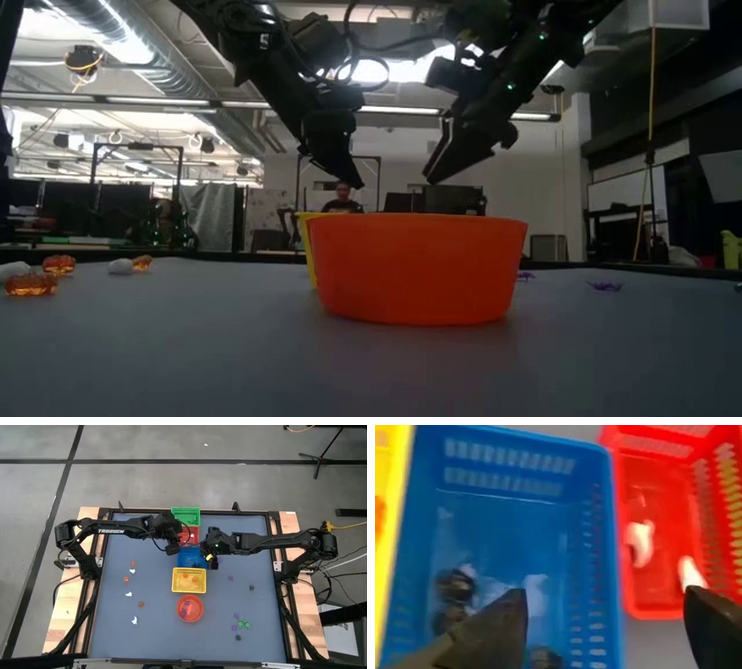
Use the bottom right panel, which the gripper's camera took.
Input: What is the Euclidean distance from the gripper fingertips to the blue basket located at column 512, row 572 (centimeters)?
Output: 12.2 centimeters.
